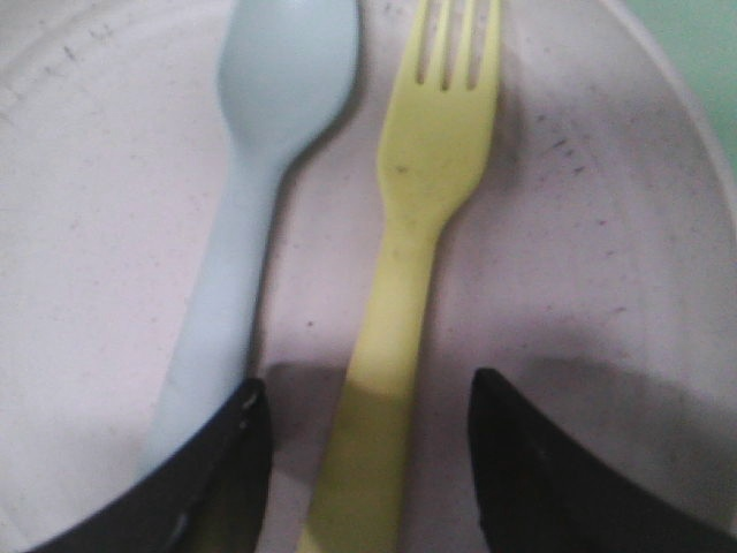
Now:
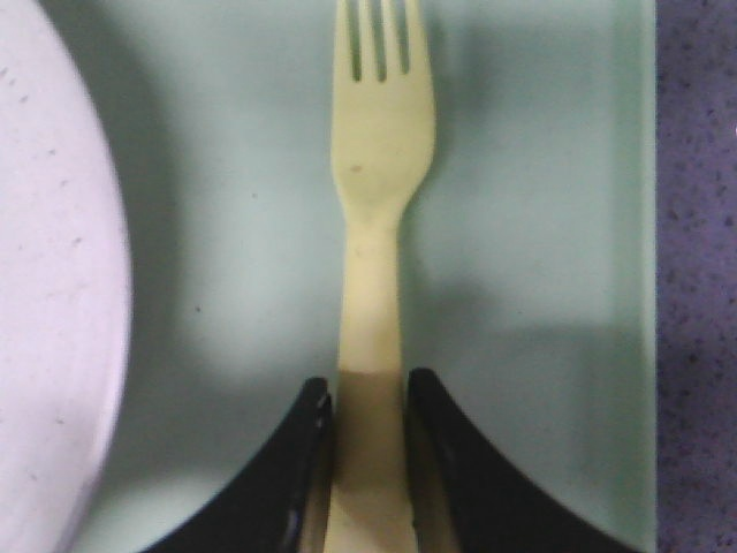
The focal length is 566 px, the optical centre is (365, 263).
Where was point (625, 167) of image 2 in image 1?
out of view
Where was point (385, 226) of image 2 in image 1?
moved
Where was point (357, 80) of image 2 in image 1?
moved
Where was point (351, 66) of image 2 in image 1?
moved
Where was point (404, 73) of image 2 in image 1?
moved
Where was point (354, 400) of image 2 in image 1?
moved
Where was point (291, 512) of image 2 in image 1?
on the gripper
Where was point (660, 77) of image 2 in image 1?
out of view
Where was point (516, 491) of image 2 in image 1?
on the gripper
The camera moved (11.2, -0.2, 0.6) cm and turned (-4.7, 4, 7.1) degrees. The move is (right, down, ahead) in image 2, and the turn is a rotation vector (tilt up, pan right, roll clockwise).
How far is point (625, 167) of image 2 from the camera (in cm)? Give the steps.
Same point in image 1: out of view, so can't triangulate
Estimated depth ≈ 13.6 cm
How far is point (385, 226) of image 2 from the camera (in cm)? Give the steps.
Same point in image 1: it moved, so can't triangulate
Estimated depth ≈ 12.3 cm
